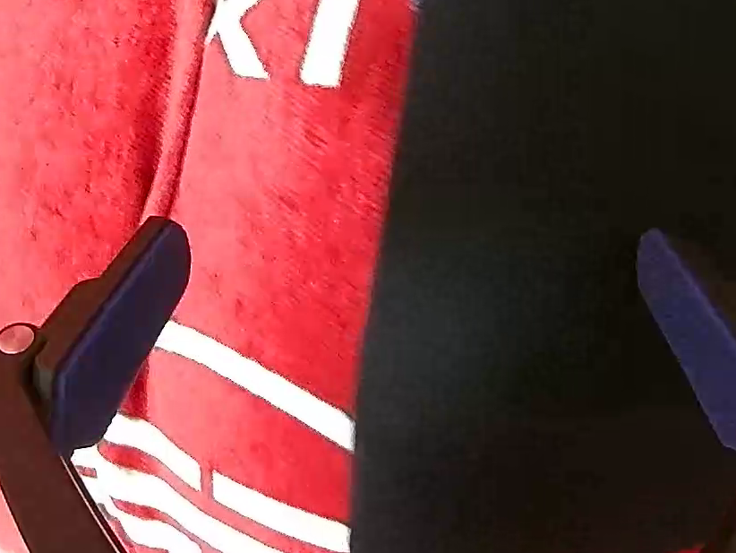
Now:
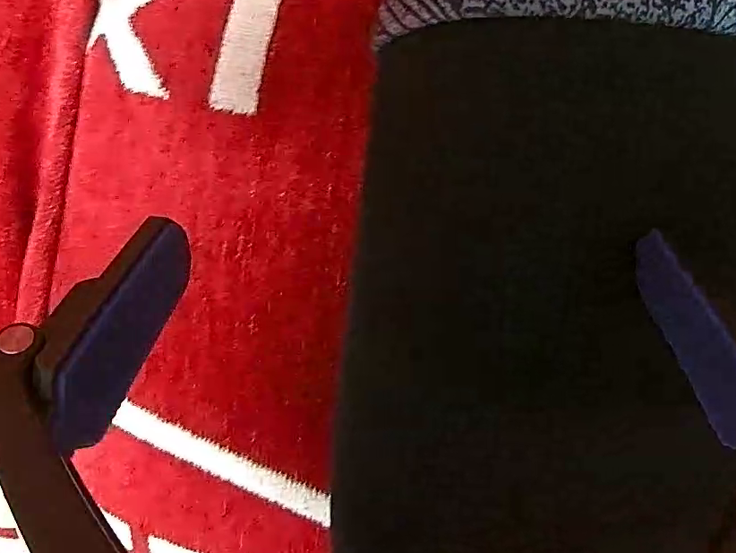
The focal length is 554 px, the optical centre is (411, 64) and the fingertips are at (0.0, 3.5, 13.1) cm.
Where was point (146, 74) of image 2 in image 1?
[251, 61]
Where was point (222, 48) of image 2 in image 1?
[312, 35]
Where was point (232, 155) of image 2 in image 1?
[319, 120]
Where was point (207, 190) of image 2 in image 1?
[297, 151]
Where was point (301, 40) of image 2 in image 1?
[375, 25]
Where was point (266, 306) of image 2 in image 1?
[341, 249]
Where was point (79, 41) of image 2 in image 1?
[197, 38]
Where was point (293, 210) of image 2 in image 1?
[366, 163]
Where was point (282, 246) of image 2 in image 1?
[357, 196]
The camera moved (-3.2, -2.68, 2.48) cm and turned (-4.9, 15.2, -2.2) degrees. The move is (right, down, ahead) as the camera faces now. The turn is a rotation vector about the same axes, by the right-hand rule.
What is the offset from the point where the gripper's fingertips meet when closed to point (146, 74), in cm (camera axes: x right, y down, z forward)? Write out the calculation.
Same point in image 1: (251, 61)
Lens distortion: large, but it has little effect on this depth
With the camera's turn undone = (251, 61) rotated by (4.9, -15.2, 2.2) degrees = (74, 0)
Shift in y = 0 - 74 = -74 px
Pixels from centre = 0 - 64 = -64 px
Depth = (focal length · move down - pixels from centre · move ahead) / shift = (554 · (-2.68) - (-64) · 2.48) / (-74) = (-1484.72 - (-158.72)) / (-74) = -1326 / (-74) = 17.9 cm
Right of the camera ≈ -9.4 cm
Down from the camera ≈ 0.4 cm
From the fingertips = (right, down, depth) - fingertips = (-9.4, 0.4, 17.9) - (0.0, 3.5, 13.1) = (-9.4, -3.1, 4.8) cm
Would the fingertips close on that exact spot? no
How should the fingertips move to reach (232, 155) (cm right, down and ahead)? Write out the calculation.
Same point in image 1: (319, 120)
Lens distortion: small
With the camera's turn undone = (319, 120) rotated by (4.9, -15.2, 2.2) degrees = (156, 68)
Shift in y = 68 - 155 = -87 px
Pixels from centre = 68 - 64 = 4 px
Depth = (focal length · move down - pixels from centre · move ahead) / shift = (554 · (-2.68) - 4 · 2.48) / (-87) = (-1484.72 - 9.92) / (-87) = -1494.64 / (-87) = 17.2 cm
Right of the camera ≈ -5.8 cm
Down from the camera ≈ 2.9 cm
From the fingertips = (right, down, depth) - fingertips = (-5.8, 2.9, 17.2) - (0.0, 3.5, 13.1) = (-5.8, -0.6, 4.1) cm
Would the fingertips close on that exact spot? no
